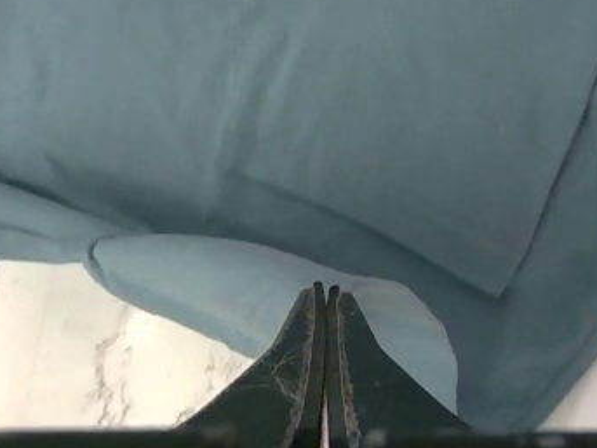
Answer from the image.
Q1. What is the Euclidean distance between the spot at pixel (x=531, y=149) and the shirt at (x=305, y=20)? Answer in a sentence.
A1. The spot at pixel (x=531, y=149) and the shirt at (x=305, y=20) are 147 millimetres apart.

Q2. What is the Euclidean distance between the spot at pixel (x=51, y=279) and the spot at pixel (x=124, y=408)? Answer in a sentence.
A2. The spot at pixel (x=51, y=279) and the spot at pixel (x=124, y=408) are 107 millimetres apart.

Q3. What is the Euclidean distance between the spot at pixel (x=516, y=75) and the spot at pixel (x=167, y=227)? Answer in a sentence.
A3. The spot at pixel (x=516, y=75) and the spot at pixel (x=167, y=227) are 232 millimetres apart.

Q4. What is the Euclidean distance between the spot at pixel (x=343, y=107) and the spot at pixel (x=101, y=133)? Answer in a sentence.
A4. The spot at pixel (x=343, y=107) and the spot at pixel (x=101, y=133) are 180 millimetres apart.

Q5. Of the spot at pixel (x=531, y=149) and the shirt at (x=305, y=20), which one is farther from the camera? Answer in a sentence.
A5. When the shirt at (x=305, y=20) and the spot at pixel (x=531, y=149) are compared by camera distance, the farther is the shirt at (x=305, y=20).

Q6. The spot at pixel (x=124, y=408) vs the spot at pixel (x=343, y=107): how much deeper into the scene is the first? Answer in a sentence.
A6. The depth gap between the spot at pixel (x=343, y=107) and the farther spot at pixel (x=124, y=408) is 89 millimetres.

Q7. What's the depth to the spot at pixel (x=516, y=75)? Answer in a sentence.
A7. The camera's distance to the spot at pixel (x=516, y=75) comes out to 329 millimetres.

